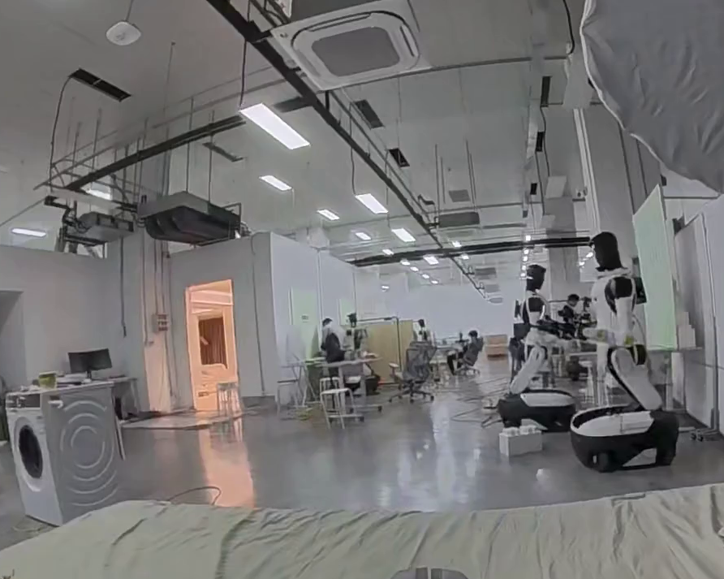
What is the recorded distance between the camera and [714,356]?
2776 mm

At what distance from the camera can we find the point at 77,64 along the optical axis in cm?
553.3

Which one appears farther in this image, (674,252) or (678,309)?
(674,252)

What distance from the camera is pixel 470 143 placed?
27.597 ft

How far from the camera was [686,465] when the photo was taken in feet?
7.384

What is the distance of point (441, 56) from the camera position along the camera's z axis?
634.3 centimetres

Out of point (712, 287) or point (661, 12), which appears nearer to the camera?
point (661, 12)

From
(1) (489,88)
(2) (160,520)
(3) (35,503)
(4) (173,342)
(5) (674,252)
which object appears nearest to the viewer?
(2) (160,520)

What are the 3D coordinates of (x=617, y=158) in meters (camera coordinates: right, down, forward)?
(3.392, -1.938, 5.571)

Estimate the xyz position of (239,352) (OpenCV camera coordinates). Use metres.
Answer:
(-2.097, 1.001, 7.632)

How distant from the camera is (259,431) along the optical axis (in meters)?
5.528

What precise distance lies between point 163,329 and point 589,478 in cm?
741.2

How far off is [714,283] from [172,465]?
5054 mm

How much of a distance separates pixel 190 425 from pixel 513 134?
7310 mm

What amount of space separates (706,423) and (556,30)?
5244 mm

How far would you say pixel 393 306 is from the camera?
25.835 ft

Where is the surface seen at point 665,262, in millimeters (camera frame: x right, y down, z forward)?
(2588, -333, 3420)

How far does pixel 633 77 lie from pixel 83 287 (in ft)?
27.418

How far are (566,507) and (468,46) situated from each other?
259.50 inches

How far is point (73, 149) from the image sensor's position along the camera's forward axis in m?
7.403

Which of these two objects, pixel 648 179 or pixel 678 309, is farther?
pixel 648 179

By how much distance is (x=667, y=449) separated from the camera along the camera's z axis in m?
2.335

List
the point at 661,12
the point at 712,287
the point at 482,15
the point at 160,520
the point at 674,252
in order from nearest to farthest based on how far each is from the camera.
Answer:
the point at 661,12 → the point at 160,520 → the point at 712,287 → the point at 674,252 → the point at 482,15
